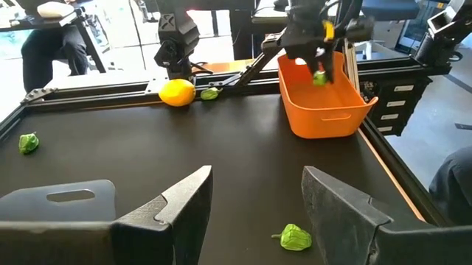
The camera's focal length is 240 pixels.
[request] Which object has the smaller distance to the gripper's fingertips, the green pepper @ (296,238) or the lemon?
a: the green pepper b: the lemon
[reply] a: the green pepper
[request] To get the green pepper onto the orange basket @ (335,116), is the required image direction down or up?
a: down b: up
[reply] b: up
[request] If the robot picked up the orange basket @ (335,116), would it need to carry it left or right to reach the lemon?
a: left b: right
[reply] a: left
